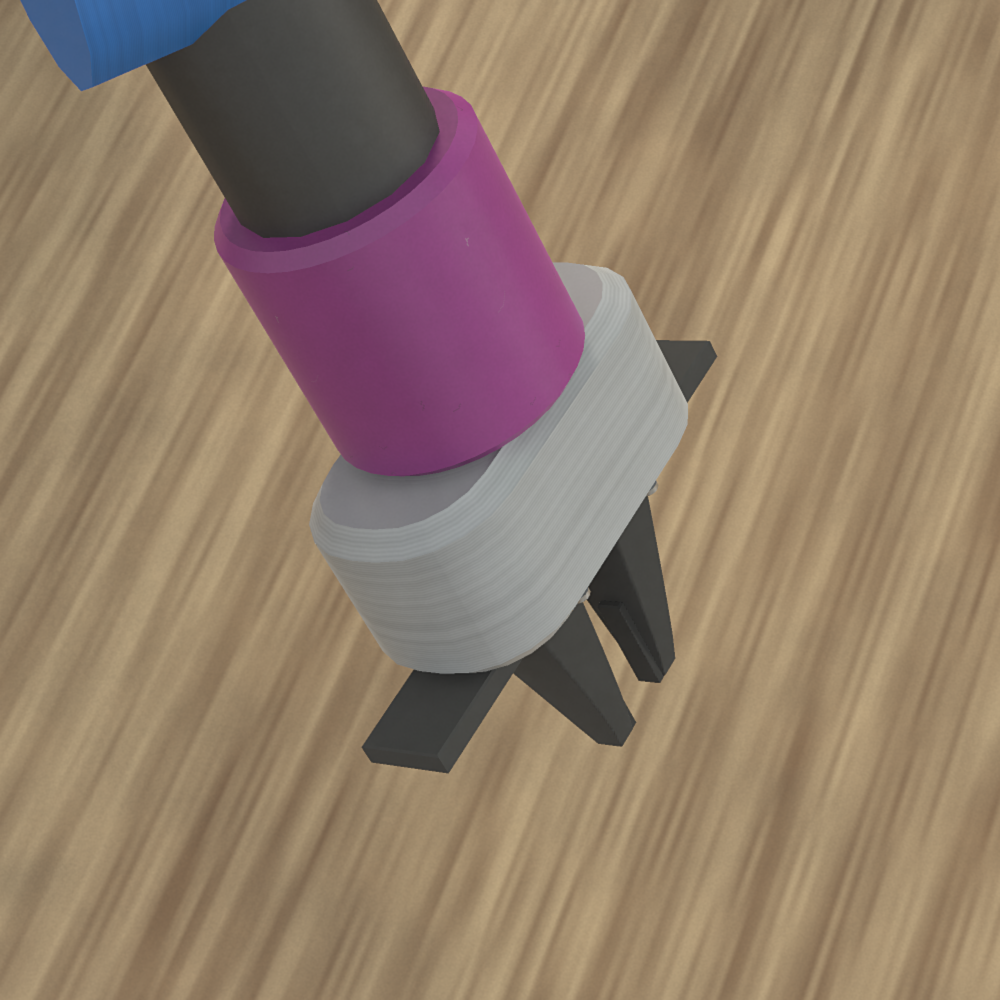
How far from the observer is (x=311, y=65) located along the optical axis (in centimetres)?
52.1

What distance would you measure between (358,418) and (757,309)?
0.264 m

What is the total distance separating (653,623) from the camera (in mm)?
642

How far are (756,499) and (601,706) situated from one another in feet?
0.529

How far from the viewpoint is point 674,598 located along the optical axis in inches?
29.80

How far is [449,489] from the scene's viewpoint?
22.33 inches

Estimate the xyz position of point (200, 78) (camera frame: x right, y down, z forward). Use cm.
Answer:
(-5.8, -8.1, 52.1)

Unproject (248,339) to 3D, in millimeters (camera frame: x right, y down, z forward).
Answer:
(-74, -47, 798)

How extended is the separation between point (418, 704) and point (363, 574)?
0.116ft

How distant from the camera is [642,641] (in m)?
0.645

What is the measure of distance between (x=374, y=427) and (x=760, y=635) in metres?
0.218

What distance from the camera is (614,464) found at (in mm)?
594

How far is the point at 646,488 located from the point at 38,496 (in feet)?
0.772

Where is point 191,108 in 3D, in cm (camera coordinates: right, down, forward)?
(-6.0, -7.7, 52.9)

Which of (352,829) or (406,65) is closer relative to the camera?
(406,65)

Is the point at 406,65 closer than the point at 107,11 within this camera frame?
No

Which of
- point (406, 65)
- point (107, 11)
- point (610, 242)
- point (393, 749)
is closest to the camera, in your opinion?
point (107, 11)

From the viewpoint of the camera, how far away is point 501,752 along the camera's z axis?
734 millimetres

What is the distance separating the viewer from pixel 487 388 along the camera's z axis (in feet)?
1.835

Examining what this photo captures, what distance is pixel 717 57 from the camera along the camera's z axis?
2.786ft

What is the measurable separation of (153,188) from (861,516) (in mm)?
237

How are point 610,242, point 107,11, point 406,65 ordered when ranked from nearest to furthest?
point 107,11
point 406,65
point 610,242
